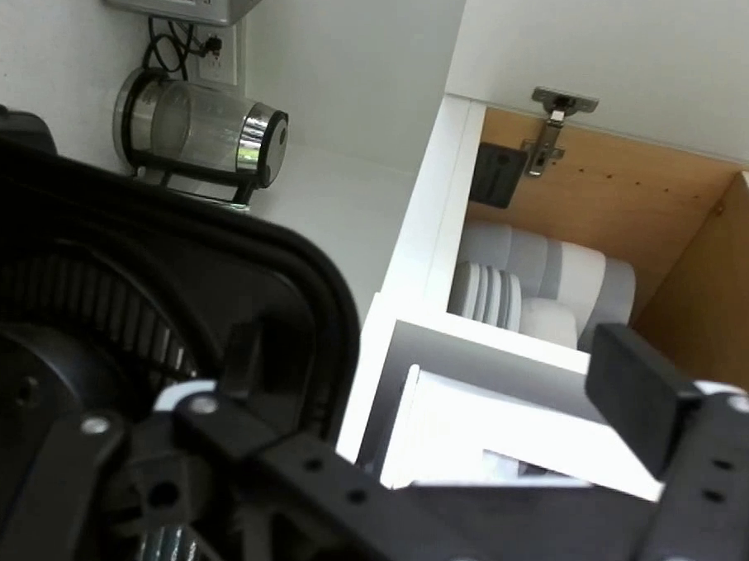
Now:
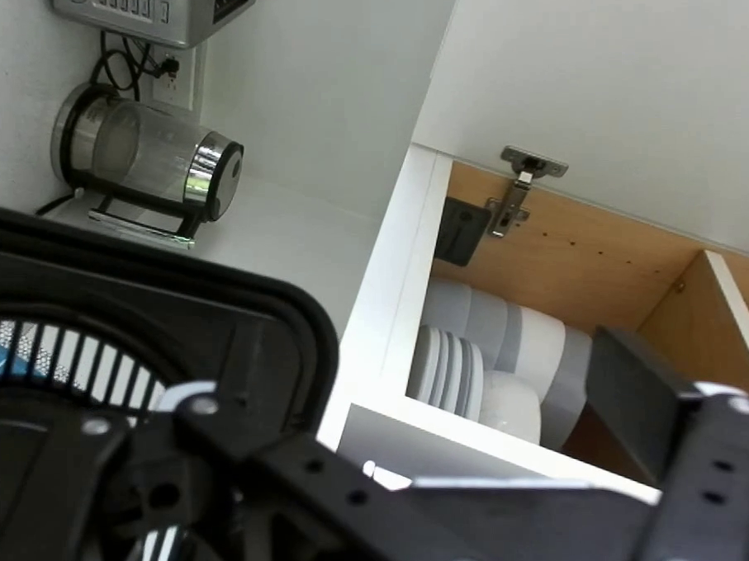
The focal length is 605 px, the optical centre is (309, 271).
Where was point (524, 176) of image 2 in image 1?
[556, 114]
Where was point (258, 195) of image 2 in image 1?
[305, 161]
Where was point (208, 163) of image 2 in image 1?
[256, 133]
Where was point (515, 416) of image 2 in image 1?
[553, 333]
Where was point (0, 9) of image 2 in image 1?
[60, 7]
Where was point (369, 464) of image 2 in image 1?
[414, 369]
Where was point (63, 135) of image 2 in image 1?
[122, 119]
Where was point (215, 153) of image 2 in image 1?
[262, 122]
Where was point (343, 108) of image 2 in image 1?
[380, 69]
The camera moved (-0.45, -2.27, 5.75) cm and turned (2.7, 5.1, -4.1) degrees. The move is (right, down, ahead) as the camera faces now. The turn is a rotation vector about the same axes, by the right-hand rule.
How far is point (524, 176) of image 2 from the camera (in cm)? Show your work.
Match in image 1: (556, 114)
Lens distortion: small
Corrected for the turn = (556, 114) rotated by (-2.7, -5.1, 4.1) degrees = (502, 164)
Disparity in x = 502 - 524 = -22 px
Pixels from centre = 502 - 309 = 193 px
Depth = (focal length * move right - pixels from centre * move ahead) / disparity = (605 * (-0.45) - 193 * 5.75) / (-22) = (-272.25 - 1109.75) / (-22) = -1382 / (-22) = 62.8 cm
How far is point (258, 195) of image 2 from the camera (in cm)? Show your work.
Match in image 1: (305, 161)
Lens distortion: small
Corrected for the turn = (305, 161) rotated by (-2.7, -5.1, 4.1) degrees = (258, 188)
Disparity in y = 188 - 195 = -7 px, too small to triangulate
Depth ~ 117.9 cm
